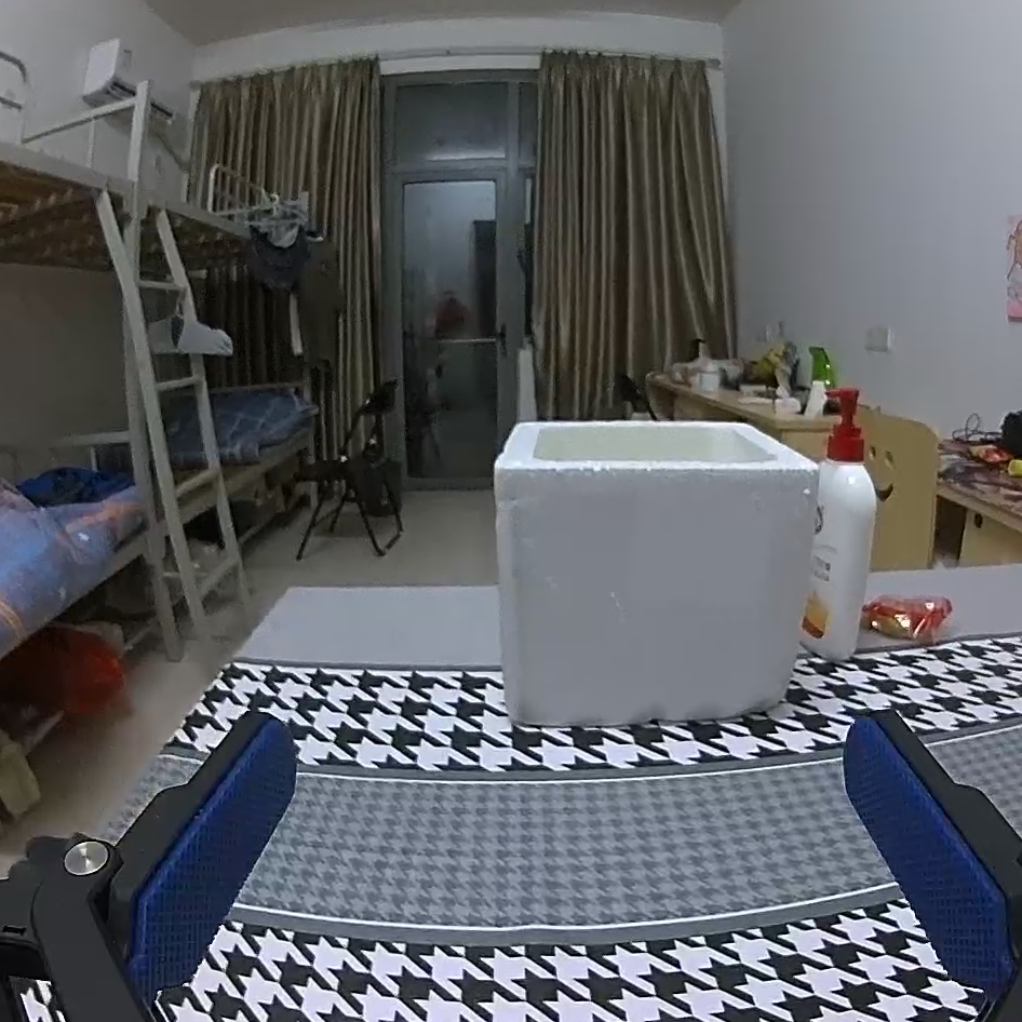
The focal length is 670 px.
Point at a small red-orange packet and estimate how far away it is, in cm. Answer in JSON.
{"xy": [903, 617], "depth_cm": 49.1}
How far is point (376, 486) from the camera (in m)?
3.398
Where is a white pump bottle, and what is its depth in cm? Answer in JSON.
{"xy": [837, 563], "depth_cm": 44.7}
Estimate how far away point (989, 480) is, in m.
1.110
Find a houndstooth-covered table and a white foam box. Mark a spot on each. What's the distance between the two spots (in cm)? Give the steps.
Houndstooth-covered table: at (563, 861), depth: about 28.0 cm
White foam box: at (648, 569), depth: about 36.1 cm
Difference in the image plane: about 13.9 cm
Depth difference = 36.1 - 28.0 = 8.1 cm
Total distance = sqrt(difference in the image plane^2 + depth difference^2) = sqrt(13.9^2 + 8.1^2) = 16.1 cm
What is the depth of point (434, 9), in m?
3.146
